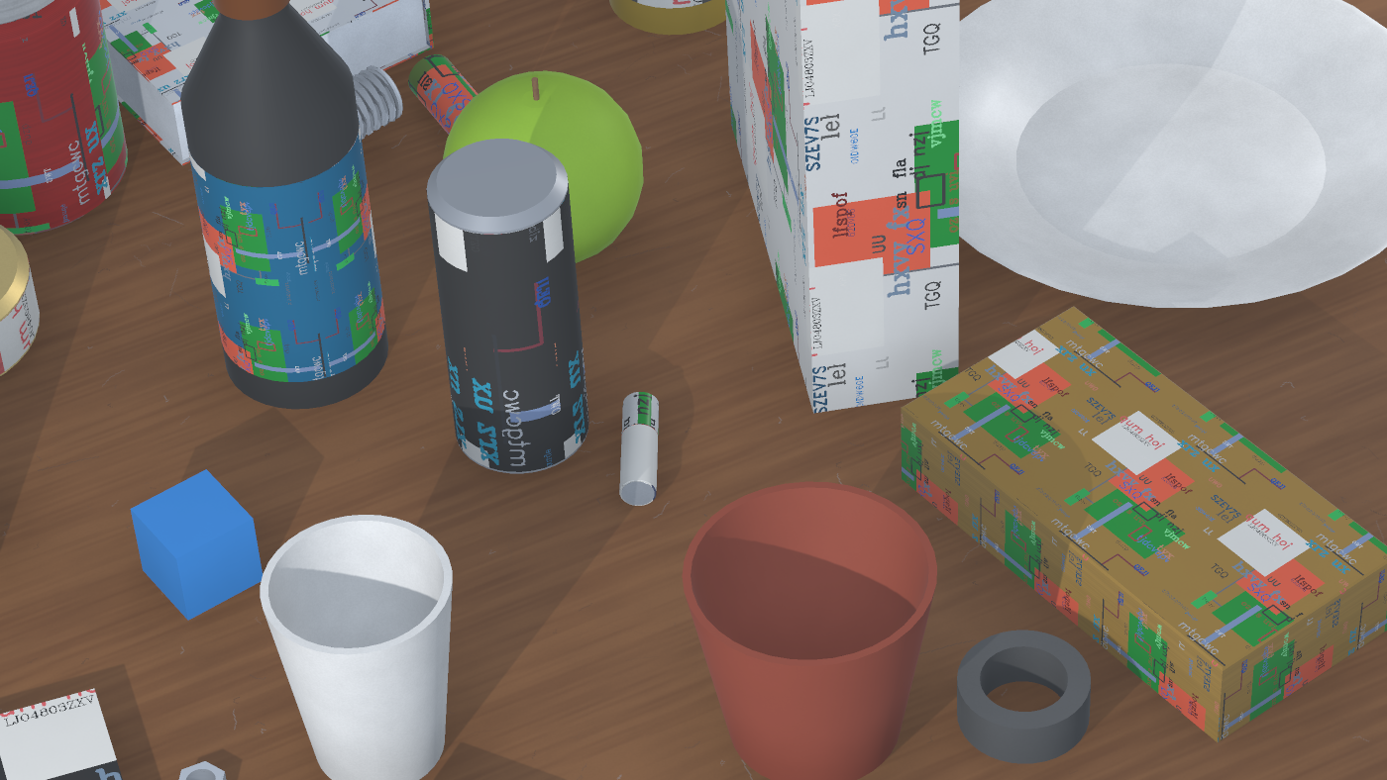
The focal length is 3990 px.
Operator: I'd like the distance from the camera to the box seen at (1147, 521). [meters] Digits only.
Robot: 1.5
Operator: Range to the cup seen at (811, 606) (meters)? Digits only.
Robot: 1.5
Operator: I need to know: is the can seen at (509, 304) over 0.7 m from the camera? (yes/no)
Robot: Yes
Operator: What's the distance from my viewpoint to the plate seen at (1173, 146) (meters)? Digits only.
Robot: 1.7
